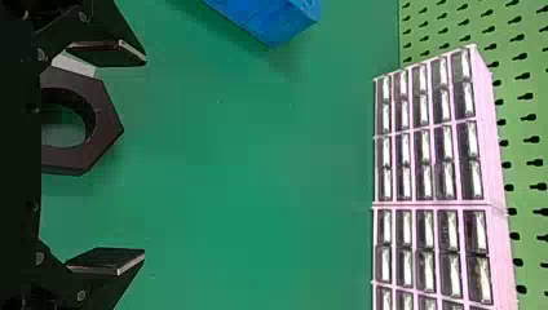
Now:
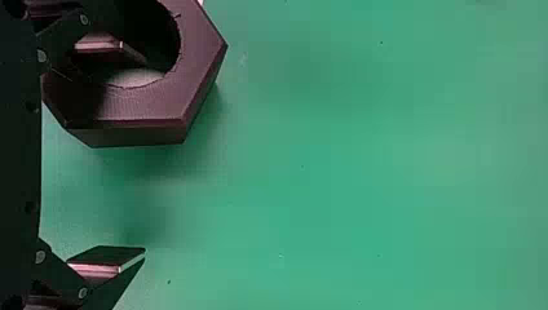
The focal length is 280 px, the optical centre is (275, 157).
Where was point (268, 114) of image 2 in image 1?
[139, 150]
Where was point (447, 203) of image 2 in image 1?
[258, 202]
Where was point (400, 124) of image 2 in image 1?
[230, 155]
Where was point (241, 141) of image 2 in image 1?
[120, 168]
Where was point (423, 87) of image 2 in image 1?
[247, 131]
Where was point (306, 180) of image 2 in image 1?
[165, 191]
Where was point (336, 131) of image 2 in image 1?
[187, 160]
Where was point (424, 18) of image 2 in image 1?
[252, 86]
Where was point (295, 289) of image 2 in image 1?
[155, 259]
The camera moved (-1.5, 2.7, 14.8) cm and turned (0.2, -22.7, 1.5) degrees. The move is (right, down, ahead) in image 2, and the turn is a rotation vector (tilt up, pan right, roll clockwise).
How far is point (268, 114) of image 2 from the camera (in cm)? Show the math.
In image 1: (139, 150)
Lens distortion: small
With the camera's turn undone = (139, 150) rotated by (-0.2, 22.7, -1.5) degrees = (259, 153)
Shift in y = 153 - 114 = 39 px
Pixels from centre = 153 - 157 = -4 px
Depth = (focal length * move down - pixels from centre * move ahead) / shift = (280 * 2.7 - (-4) * 14.8) / 39 = (756 - (-59.2)) / 39 = 815.2 / 39 = 20.9 cm
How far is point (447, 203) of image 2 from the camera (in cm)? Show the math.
In image 1: (258, 202)
Lens distortion: small
With the camera's turn undone = (258, 202) rotated by (-0.2, 22.7, -1.5) degrees = (374, 205)
Shift in x = 374 - 447 = -73 px
Pixels from centre = 374 - 275 = 99 px
Depth = (focal length * move right - pixels from centre * move ahead) / shift = (280 * (-1.5) - 99 * 14.8) / (-73) = (-420 - 1465.2) / (-73) = -1885.2 / (-73) = 25.8 cm
